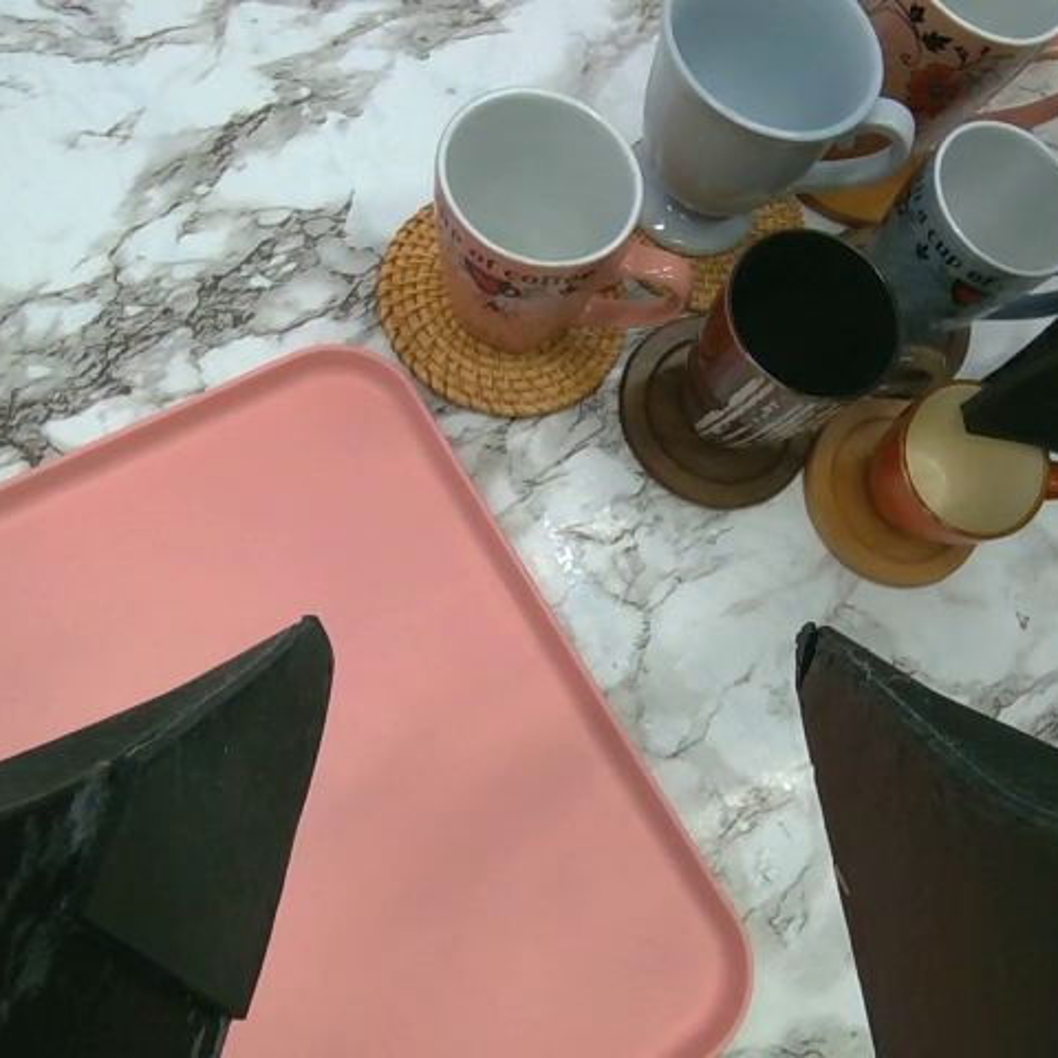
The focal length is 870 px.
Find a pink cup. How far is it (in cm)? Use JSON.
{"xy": [536, 175], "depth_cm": 31.1}
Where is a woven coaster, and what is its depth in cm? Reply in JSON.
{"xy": [477, 375], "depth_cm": 35.7}
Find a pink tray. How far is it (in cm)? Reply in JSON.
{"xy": [501, 893], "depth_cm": 31.5}
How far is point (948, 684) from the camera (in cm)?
38.2
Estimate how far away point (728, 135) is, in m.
0.305
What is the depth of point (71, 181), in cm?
34.3
